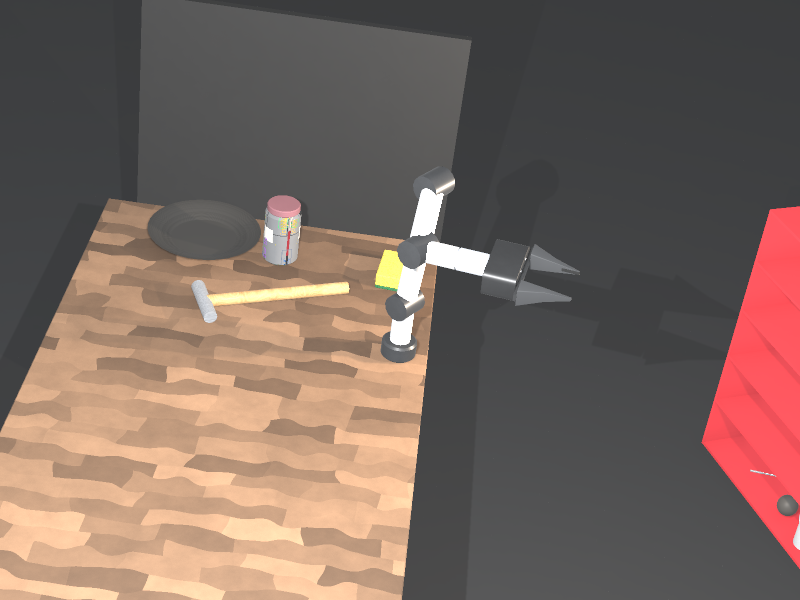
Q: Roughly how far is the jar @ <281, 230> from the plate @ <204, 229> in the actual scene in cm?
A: Roughly 22 cm.
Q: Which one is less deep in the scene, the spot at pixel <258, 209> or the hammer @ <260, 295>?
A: It looks like the hammer @ <260, 295> is nearer.
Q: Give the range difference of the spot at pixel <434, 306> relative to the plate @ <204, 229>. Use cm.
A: My estimate is 152 cm.
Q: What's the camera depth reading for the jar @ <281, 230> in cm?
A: Its depth is about 313 cm.
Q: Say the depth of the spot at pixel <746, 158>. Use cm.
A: 584 cm from the camera.
